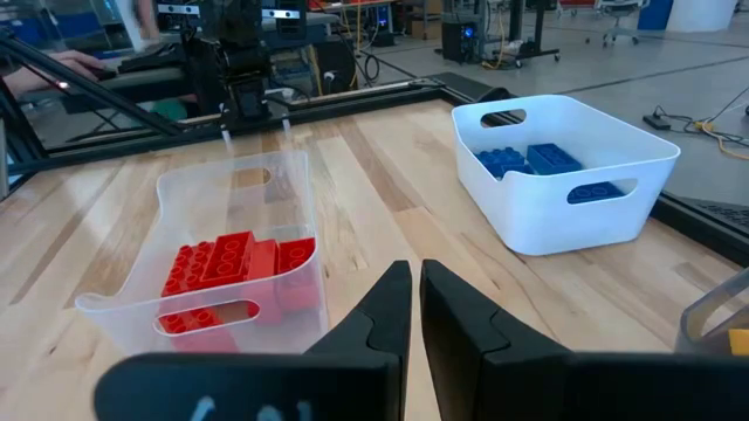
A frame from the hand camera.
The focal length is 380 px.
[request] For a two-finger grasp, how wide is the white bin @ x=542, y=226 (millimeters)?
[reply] 189 mm.
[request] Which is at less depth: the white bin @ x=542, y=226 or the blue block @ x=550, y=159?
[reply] The white bin.
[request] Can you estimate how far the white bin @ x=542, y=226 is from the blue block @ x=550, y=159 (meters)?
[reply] 0.140 m.
